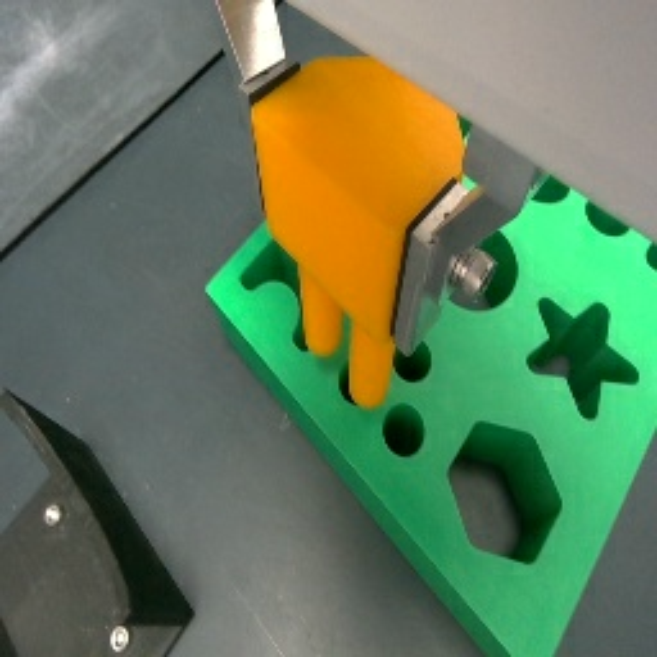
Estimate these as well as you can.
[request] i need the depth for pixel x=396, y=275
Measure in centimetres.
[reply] 12.4 centimeters
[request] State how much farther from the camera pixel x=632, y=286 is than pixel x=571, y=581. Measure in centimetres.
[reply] 5.2 centimeters
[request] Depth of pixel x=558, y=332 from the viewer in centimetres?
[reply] 24.0 centimeters
